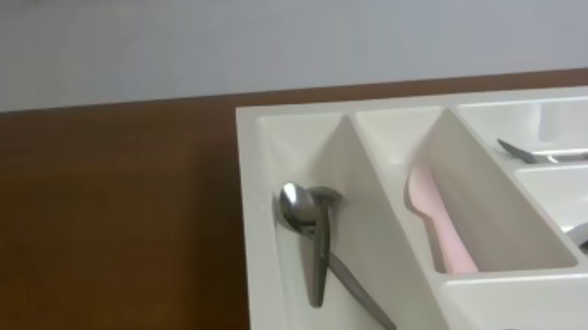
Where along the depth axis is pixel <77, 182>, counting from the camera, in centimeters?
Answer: approximately 46.5 centimeters
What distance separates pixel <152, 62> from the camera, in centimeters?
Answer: approximately 60.8 centimeters
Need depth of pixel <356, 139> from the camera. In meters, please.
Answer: approximately 0.439 meters
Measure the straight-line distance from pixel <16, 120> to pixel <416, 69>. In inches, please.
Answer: approximately 17.9 inches
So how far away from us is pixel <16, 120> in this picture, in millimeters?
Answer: approximately 580 millimeters
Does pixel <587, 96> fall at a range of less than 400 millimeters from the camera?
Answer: no
